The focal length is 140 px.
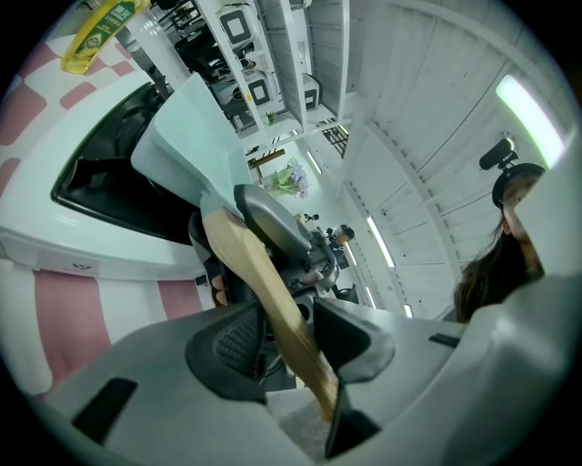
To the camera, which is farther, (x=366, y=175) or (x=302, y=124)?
(x=366, y=175)

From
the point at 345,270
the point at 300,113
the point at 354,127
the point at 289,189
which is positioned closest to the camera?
the point at 289,189

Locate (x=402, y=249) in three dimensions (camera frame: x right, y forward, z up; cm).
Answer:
(246.6, 250.2, -38.0)

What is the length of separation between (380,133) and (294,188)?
7.820 ft

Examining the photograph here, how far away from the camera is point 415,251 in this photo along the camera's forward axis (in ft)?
6.934

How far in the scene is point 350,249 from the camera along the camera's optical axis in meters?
4.659

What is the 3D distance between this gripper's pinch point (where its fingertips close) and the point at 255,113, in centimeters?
131.4

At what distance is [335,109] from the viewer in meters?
1.141

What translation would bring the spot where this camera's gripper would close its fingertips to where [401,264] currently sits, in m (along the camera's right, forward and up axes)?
(2.632, 2.567, -0.701)

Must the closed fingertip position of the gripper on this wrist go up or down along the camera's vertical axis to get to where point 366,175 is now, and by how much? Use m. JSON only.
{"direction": "up", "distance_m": 1.361}

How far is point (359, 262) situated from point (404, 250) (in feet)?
7.027

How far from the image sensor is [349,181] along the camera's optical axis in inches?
142.81

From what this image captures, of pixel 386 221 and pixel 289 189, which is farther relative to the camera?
pixel 386 221

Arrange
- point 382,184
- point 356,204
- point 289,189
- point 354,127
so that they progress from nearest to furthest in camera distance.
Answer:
point 289,189
point 354,127
point 382,184
point 356,204

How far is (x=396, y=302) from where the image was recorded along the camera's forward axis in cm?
314.3

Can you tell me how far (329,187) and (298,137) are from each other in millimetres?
3479

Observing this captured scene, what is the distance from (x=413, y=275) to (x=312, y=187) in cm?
386.6

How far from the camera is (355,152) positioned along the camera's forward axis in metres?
2.550

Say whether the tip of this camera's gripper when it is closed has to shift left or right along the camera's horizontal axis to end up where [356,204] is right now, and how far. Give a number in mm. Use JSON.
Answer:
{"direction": "right", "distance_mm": 1844}

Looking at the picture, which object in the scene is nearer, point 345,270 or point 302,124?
point 302,124

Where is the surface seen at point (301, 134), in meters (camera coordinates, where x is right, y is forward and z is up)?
(0.124, 1.251, 1.025)

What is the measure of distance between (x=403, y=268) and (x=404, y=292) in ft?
2.639

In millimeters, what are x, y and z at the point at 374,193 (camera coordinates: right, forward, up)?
(1938, 2798, 898)

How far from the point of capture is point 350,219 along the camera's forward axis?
429.5cm

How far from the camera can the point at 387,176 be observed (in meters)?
2.136

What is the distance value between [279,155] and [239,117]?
2.750 meters

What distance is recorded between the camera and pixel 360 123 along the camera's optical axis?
1824 millimetres
